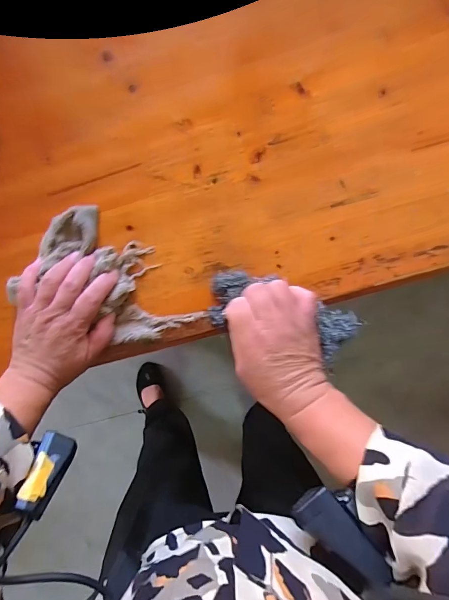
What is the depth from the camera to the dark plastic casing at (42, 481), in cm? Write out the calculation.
Edge pixels: (63, 434), (23, 514)
True size across the view: about 8.1 cm
Size in the image = sqrt((63 - 23)^2 + (514 - 434)^2) = 89 px
Focal length: about 370 px
Distance from the camera = focal length * true size / size in the image = 370 * 8.1 / 89 = 33.7 cm
